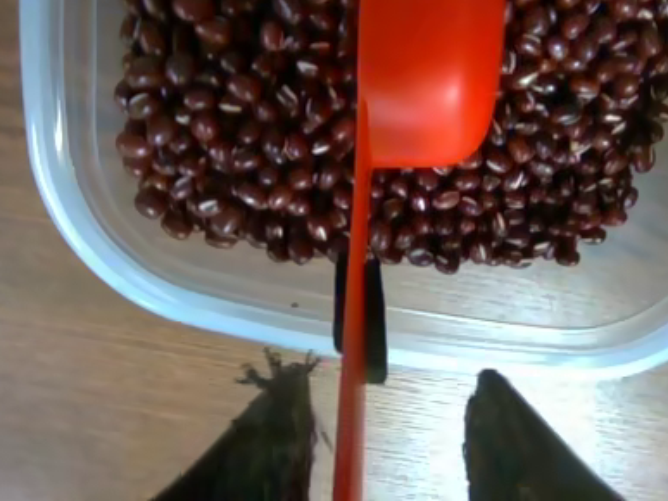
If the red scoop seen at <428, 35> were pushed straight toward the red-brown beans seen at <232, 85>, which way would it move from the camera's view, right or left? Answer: left
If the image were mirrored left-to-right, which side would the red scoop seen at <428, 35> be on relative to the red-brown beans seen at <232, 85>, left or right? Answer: left
